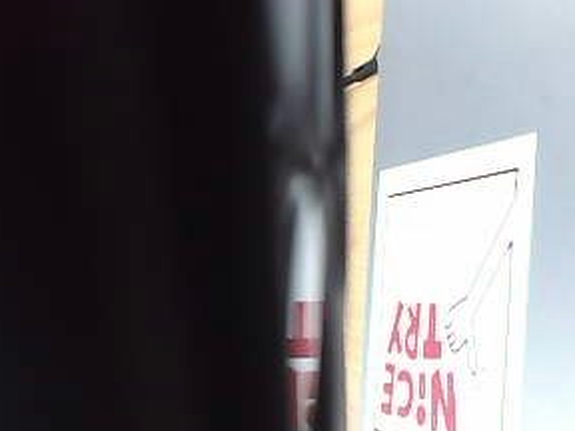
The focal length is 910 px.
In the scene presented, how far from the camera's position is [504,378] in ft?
0.71

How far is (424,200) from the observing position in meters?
0.27

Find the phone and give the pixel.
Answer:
(32,288)

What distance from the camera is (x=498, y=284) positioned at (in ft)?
0.74

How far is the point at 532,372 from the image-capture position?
0.21 metres

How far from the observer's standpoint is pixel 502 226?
0.742 ft

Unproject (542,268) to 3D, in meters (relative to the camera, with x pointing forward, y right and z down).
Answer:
(0.208, 0.060, 0.012)

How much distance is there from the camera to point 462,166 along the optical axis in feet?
0.81

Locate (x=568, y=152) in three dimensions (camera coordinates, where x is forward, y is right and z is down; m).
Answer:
(0.203, 0.064, -0.015)

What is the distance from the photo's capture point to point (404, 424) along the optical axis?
265mm

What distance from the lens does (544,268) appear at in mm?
207
